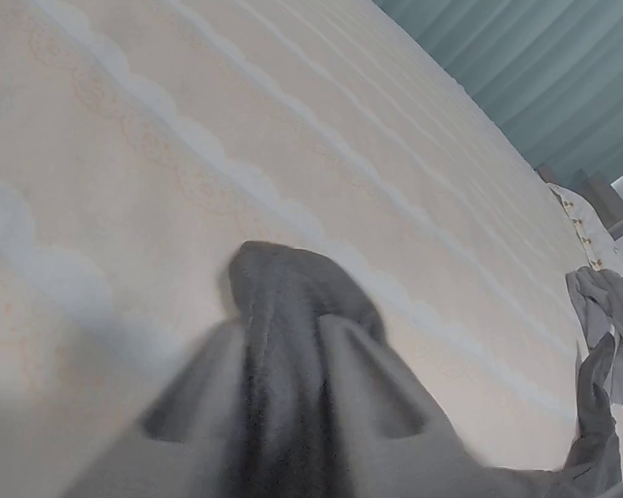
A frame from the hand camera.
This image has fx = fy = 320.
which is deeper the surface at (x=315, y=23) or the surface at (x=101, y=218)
The surface at (x=315, y=23)
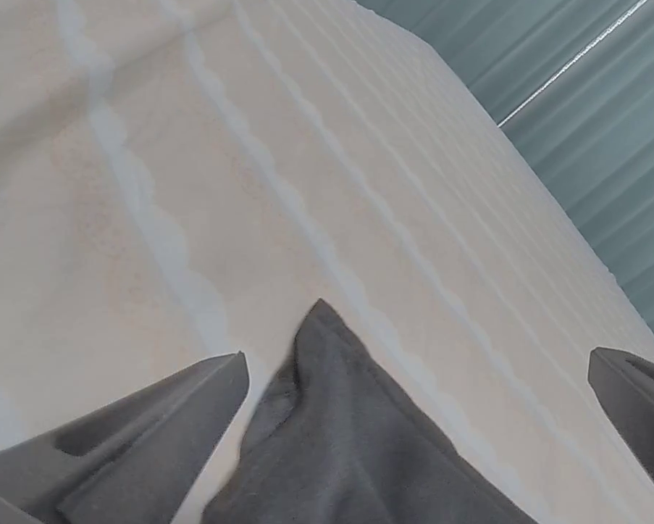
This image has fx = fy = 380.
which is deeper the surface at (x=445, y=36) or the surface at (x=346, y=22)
The surface at (x=445, y=36)
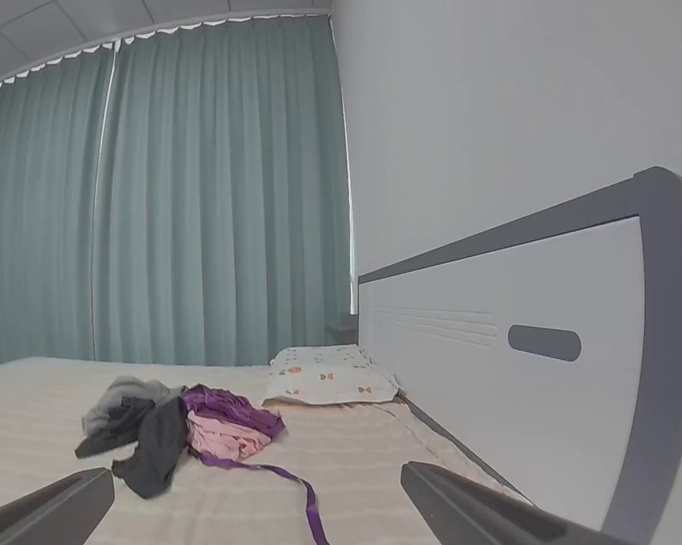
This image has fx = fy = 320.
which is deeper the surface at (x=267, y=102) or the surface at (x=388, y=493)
The surface at (x=267, y=102)
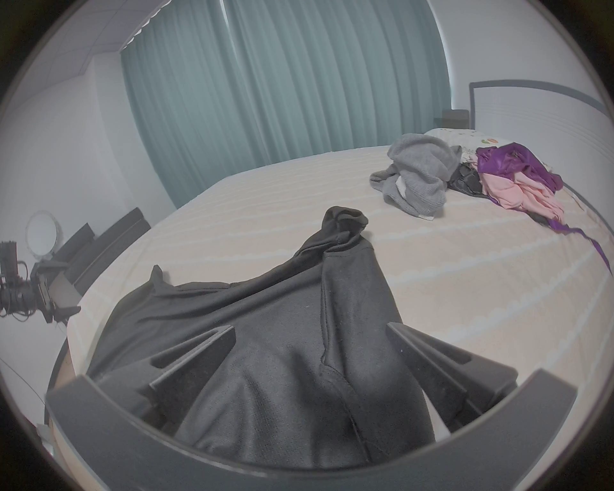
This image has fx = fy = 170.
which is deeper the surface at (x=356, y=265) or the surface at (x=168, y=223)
The surface at (x=168, y=223)
